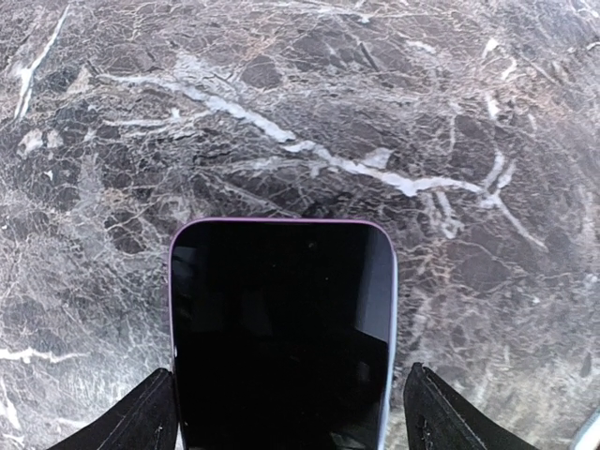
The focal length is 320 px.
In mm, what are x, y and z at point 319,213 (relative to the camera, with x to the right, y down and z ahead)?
(10, -5, 120)

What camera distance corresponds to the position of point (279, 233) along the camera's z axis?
4.15 inches

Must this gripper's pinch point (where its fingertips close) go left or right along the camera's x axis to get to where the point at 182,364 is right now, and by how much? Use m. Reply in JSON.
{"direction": "left", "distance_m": 0.038}

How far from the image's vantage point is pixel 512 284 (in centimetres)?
12.6

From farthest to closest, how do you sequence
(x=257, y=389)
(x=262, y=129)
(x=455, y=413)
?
(x=262, y=129) > (x=257, y=389) > (x=455, y=413)

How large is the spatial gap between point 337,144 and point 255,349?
82 millimetres

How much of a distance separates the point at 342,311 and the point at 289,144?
65 mm

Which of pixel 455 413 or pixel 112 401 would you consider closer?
pixel 455 413

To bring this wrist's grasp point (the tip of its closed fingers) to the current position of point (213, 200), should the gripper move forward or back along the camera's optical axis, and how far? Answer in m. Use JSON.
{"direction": "forward", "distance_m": 0.024}

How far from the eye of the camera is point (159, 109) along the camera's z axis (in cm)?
11.8

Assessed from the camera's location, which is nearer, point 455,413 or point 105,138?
point 455,413

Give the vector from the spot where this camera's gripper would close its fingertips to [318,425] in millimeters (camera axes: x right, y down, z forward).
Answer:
(10, 22, 9)

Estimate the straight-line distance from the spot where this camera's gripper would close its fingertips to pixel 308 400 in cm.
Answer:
1.4

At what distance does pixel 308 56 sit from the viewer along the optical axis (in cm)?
12.6

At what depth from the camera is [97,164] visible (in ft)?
0.374

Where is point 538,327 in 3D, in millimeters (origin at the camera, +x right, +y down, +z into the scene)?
(127, 52, 126)

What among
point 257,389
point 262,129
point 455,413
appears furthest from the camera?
point 262,129

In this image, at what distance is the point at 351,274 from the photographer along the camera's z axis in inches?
4.15

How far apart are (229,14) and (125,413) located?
0.158 metres

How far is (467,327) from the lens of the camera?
122 mm

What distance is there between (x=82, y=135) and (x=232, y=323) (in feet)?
0.331

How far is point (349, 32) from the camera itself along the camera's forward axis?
0.424 feet

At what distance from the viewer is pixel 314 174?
0.122 meters

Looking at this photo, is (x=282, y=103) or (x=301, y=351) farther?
(x=282, y=103)

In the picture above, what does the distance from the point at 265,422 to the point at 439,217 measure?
0.106 m

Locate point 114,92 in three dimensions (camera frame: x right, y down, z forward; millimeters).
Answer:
(-77, -58, 117)

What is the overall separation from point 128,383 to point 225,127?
11.0 centimetres
